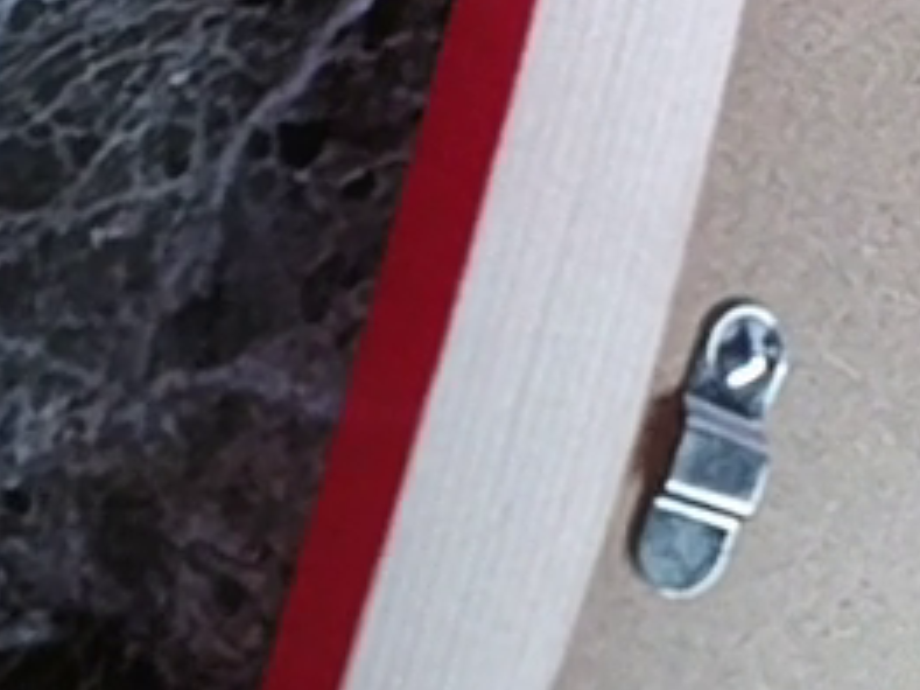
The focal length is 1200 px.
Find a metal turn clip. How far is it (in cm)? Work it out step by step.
Pixel: (718, 474)
Edge pixels: (674, 592), (765, 309)
Apparent span = sqrt((765 - 674)**2 + (592 - 309)**2) = 297 px
Actual span ~ 2.4 cm
Depth = focal length * actual span / apparent span = 1200 * 2.4 / 297 = 9.7 cm
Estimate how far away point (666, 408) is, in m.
0.089
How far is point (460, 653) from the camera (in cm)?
7.6
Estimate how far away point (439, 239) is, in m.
0.082
